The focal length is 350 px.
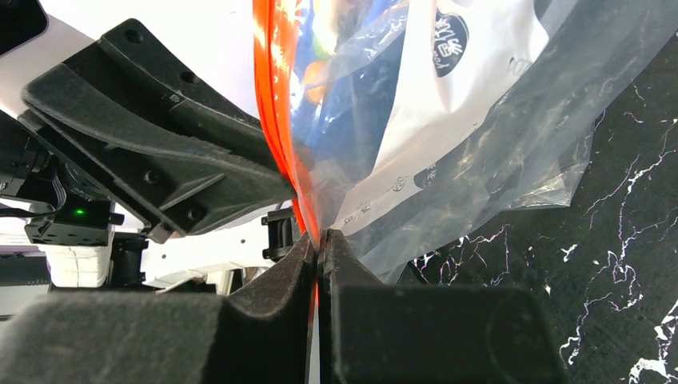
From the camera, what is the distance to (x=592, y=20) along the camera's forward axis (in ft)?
0.82

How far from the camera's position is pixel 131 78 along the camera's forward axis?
173mm

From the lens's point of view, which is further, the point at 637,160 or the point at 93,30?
the point at 93,30

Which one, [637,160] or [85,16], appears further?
[85,16]

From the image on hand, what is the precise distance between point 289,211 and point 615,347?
1.152 ft

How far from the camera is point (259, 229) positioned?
0.46m

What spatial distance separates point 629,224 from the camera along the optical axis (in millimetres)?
226

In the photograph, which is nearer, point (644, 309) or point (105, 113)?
point (105, 113)

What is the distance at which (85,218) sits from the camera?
26.8 centimetres

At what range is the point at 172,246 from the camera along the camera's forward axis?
0.48 m

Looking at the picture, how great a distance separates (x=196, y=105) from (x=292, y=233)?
298mm

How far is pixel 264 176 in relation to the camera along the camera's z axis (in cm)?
15.6

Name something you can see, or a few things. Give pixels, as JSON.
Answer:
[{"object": "white label", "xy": [468, 88]}, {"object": "zipper strip", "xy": [276, 96]}]

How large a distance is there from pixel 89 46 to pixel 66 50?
0.059ft

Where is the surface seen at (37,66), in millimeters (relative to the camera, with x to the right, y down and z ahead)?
(-143, -61, 163)

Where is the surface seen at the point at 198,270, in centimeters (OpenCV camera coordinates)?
(-19.4, 10.2, 47.5)

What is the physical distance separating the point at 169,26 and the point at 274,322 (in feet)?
2.13

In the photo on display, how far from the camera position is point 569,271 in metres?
0.26
